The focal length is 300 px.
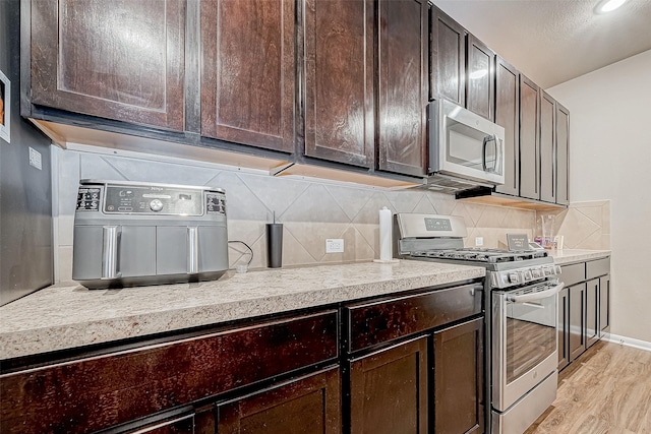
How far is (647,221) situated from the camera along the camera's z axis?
2736 millimetres

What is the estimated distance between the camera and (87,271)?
0.84 metres

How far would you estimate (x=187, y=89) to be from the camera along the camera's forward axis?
102 cm

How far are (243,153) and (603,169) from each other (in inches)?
142

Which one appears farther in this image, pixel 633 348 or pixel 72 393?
pixel 633 348

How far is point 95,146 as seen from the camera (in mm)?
1100

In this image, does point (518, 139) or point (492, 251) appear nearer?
point (492, 251)

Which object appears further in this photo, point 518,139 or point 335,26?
point 518,139

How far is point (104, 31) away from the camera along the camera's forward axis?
89cm

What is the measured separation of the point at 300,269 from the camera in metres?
1.38

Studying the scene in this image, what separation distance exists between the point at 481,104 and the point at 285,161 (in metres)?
1.59

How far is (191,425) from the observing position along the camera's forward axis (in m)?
0.71

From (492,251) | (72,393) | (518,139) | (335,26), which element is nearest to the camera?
(72,393)

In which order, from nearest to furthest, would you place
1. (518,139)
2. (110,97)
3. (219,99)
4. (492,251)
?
(110,97), (219,99), (492,251), (518,139)

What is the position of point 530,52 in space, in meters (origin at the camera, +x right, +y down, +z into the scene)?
(1.78, -1.43, 2.61)

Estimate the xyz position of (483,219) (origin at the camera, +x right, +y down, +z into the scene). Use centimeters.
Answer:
(144, 2, 273)

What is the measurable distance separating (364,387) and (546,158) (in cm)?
286

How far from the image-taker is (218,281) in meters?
1.06

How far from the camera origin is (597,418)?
5.72 feet

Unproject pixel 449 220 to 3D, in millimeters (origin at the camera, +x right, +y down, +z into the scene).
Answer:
(895, 22, 2166)

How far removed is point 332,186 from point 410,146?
0.48 m

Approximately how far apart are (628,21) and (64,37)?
11.4ft

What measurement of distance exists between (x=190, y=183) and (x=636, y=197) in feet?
12.4
